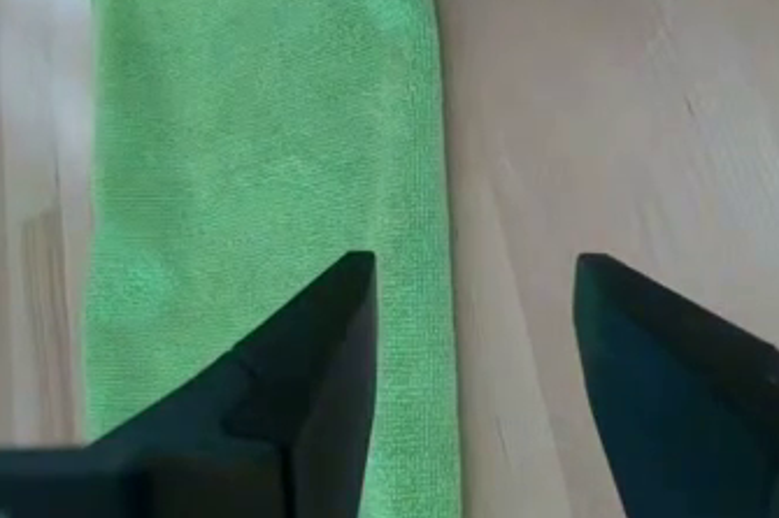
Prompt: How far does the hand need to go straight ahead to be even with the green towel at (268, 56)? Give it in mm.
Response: About 232mm along the axis.

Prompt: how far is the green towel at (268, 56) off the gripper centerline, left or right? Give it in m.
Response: Roughly 0.076m left for the green towel at (268, 56).

